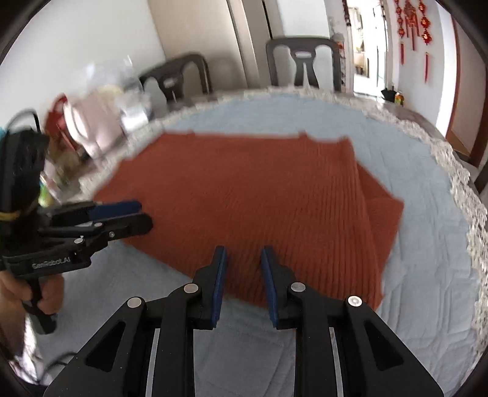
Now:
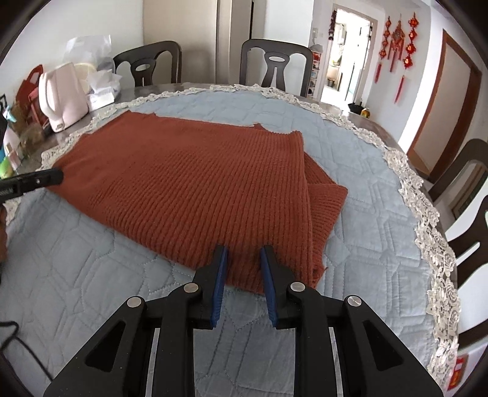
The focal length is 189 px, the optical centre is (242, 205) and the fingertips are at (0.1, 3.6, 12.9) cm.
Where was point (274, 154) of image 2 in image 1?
[327, 168]
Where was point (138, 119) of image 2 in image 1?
[175, 139]
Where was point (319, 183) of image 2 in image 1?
[376, 197]
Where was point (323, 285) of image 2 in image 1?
[380, 311]
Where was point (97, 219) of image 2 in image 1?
[146, 251]
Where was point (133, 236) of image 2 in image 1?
[184, 268]
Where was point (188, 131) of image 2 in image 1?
[231, 147]
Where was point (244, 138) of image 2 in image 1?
[291, 152]
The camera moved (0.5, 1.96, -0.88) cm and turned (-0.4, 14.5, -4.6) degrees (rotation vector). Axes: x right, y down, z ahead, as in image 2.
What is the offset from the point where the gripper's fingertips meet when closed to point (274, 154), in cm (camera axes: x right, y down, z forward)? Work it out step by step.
Match in image 1: (327, 168)
Lens distortion: small
With the camera's turn undone = (327, 168) rotated by (0.4, -14.5, 4.6) degrees = (277, 174)
Disparity in y = 174 − 154 = 20 px
Pixels from centre = 174 − 205 = -31 px
Depth = (focal length × move down − pixels from centre × move ahead) / disparity = (189 × 1.96 − (-31) × (-0.88)) / 20 = (370.44 − 27.28) / 20 = 343.16 / 20 = 17.2 cm
Right of the camera ≈ 3.1 cm
Down from the camera ≈ -4.9 cm
From the fingertips = (right, down, depth) − fingertips = (3.1, -4.9, 17.2) − (0.1, 3.6, 12.9) = (3.0, -8.5, 4.3) cm
If I closed now, would that point be between the fingertips? no
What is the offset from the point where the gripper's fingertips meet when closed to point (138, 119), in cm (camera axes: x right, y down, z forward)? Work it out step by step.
Match in image 1: (175, 139)
Lens distortion: too large to triangulate
Depth by eye ≈ 23.4 cm
Right of the camera ≈ -15.8 cm
Down from the camera ≈ -13.1 cm
From the fingertips = (right, down, depth) − fingertips = (-15.8, -13.1, 23.4) − (0.1, 3.6, 12.9) = (-15.9, -16.7, 10.5) cm
If I closed now, would that point be between the fingertips? no
